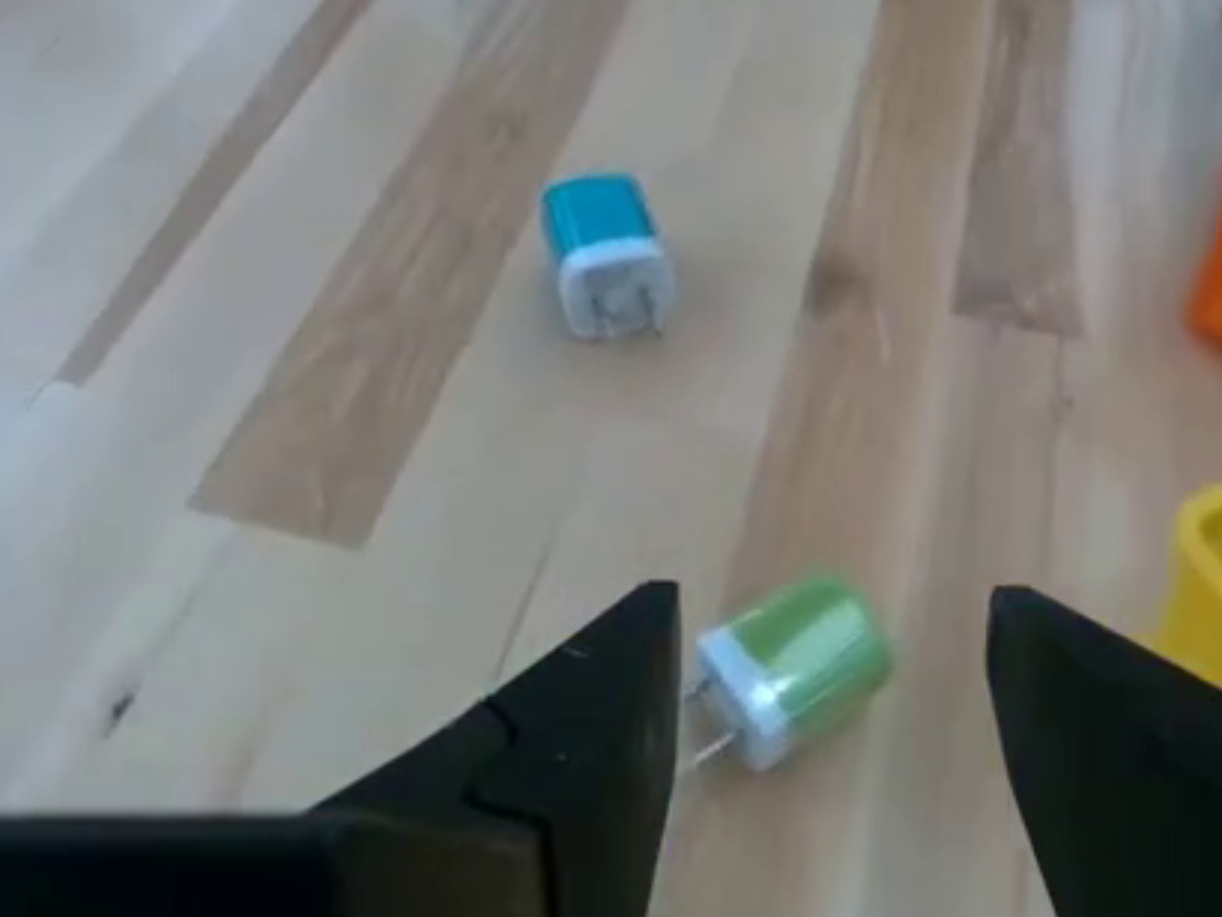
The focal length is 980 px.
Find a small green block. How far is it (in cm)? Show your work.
Location: (790, 667)
Opposite edges: (716, 715), (873, 616)
Span in the image = √((873 - 716)² + (715 - 616)²) = 186 px
Actual span ≈ 3.9 cm
Distance = focal length · actual span / span in the image = 980 · 3.9 / 186 = 20.5 cm
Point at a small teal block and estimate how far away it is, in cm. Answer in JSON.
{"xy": [602, 252], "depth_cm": 25.1}
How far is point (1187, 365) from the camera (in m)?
0.28
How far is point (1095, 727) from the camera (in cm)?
8.0
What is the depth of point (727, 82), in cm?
33.8
